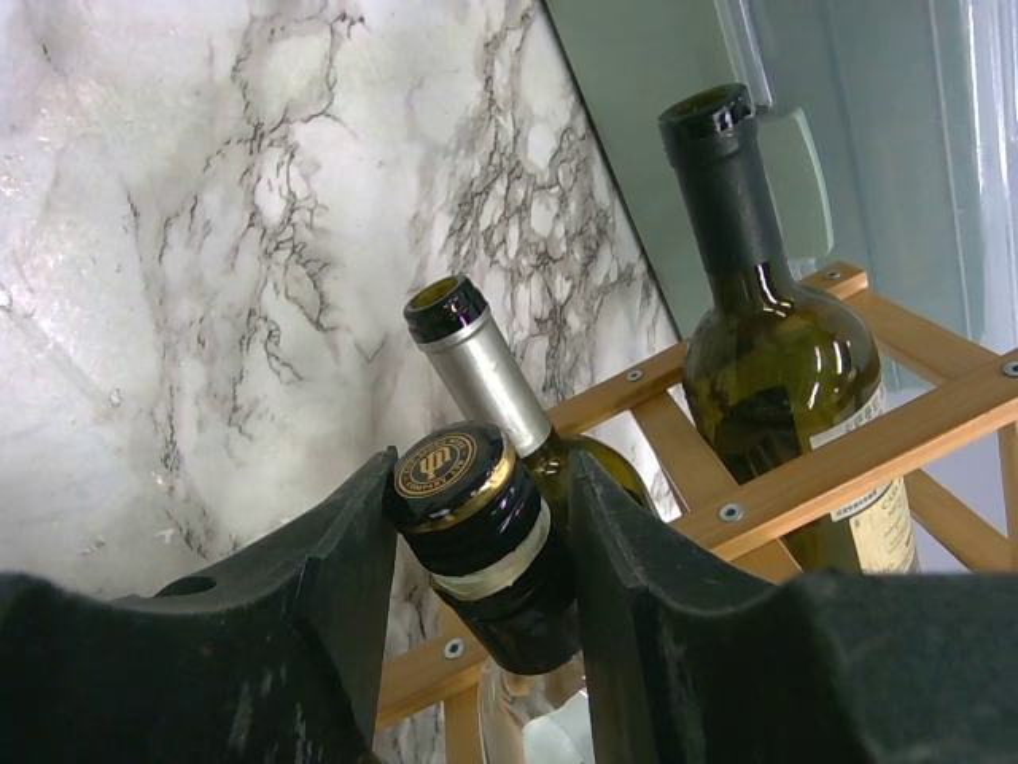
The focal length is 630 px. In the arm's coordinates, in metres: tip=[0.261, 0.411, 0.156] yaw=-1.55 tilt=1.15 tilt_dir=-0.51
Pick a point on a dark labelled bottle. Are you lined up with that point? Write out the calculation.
Dark labelled bottle: pixel (450, 322)
Where the gripper would land, going straight down: (231, 450)
Offset right in the picture ≈ 0.036 m
Offset up in the picture ≈ 0.044 m
Picture right, in the arm's axes = (cos(yaw), sin(yaw)) = (cos(-1.55), sin(-1.55)) = (0.021, -1.000)
Picture up, in the arm's axes = (-sin(yaw), cos(yaw)) = (1.000, 0.021)
Move = offset right * picture right + offset up * picture up = 0.036 * (0.021, -1.000) + 0.044 * (1.000, 0.021) = (0.045, -0.035) m
Goal = tip + move = (0.261, 0.411) + (0.045, -0.035) = (0.306, 0.376) m
Length of the move = sqrt(0.045^2 + (-0.035)^2) = 0.057 m
Lined up (within 0.02 m)? 0.057 >= 0.02, so no
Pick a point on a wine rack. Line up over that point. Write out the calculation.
Wine rack: pixel (740, 521)
Where the gripper would land, going straight down: (231, 450)
Offset right in the picture ≈ 0.094 m
Offset up in the picture ≈ -0.023 m
Picture right, in the arm's axes = (cos(yaw), sin(yaw)) = (cos(-1.55), sin(-1.55)) = (0.021, -1.000)
Picture up, in the arm's axes = (-sin(yaw), cos(yaw)) = (1.000, 0.021)
Move = offset right * picture right + offset up * picture up = 0.094 * (0.021, -1.000) + (-0.023) * (1.000, 0.021) = (-0.021, -0.094) m
Goal = tip + move = (0.261, 0.411) + (-0.021, -0.094) = (0.240, 0.317) m
Length of the move = sqrt((-0.021)^2 + (-0.094)^2) = 0.096 m
Lined up already (within 0.02 m)? 0.096 >= 0.02, so no
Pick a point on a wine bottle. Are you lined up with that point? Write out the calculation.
Wine bottle: pixel (783, 362)
Where the gripper would land, going straight down: (231, 450)
Offset right in the picture ≈ 0.125 m
Offset up in the picture ≈ 0.030 m
Picture right, in the arm's axes = (cos(yaw), sin(yaw)) = (cos(-1.55), sin(-1.55)) = (0.021, -1.000)
Picture up, in the arm's axes = (-sin(yaw), cos(yaw)) = (1.000, 0.021)
Move = offset right * picture right + offset up * picture up = 0.125 * (0.021, -1.000) + 0.030 * (1.000, 0.021) = (0.033, -0.124) m
Goal = tip + move = (0.261, 0.411) + (0.033, -0.124) = (0.294, 0.287) m
Length of the move = sqrt(0.033^2 + (-0.124)^2) = 0.128 m
Lined up (within 0.02 m)? 0.128 >= 0.02, so no
